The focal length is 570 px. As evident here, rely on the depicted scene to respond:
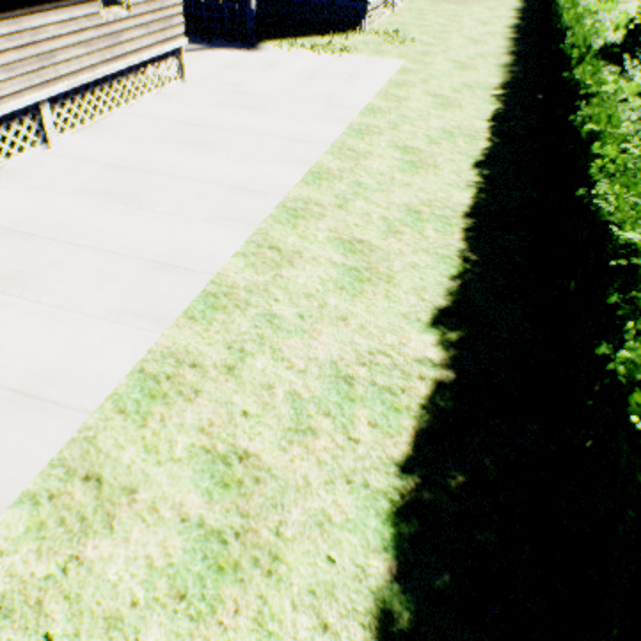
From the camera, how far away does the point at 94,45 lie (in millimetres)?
10945

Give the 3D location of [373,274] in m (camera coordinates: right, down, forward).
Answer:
(0.72, -0.67, 7.66)

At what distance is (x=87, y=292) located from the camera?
23.6 ft

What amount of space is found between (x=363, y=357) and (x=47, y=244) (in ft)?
15.9

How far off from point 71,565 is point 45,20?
30.5 feet

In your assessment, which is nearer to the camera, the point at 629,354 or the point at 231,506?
the point at 629,354

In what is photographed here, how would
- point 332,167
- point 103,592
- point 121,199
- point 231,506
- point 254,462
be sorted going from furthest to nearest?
point 332,167
point 121,199
point 254,462
point 231,506
point 103,592

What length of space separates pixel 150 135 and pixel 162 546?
8916mm

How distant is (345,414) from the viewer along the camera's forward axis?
18.9 feet

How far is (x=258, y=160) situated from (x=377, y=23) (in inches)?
582

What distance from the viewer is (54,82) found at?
10259 millimetres

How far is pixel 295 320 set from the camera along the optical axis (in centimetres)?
687

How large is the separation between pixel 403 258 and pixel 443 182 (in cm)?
279

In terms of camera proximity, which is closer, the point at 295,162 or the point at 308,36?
the point at 295,162

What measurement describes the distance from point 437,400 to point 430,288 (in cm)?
196

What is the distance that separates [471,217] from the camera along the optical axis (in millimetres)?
8987

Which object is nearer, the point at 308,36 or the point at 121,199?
the point at 121,199

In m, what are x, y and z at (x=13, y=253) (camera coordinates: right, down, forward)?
(-4.20, -0.97, 7.84)

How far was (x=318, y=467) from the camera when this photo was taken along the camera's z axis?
5.30m

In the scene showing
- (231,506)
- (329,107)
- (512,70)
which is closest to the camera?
(231,506)

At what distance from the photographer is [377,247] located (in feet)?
26.9

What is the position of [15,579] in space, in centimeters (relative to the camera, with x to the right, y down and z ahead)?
(-222, 183, 452)

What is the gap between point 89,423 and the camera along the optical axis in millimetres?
5629
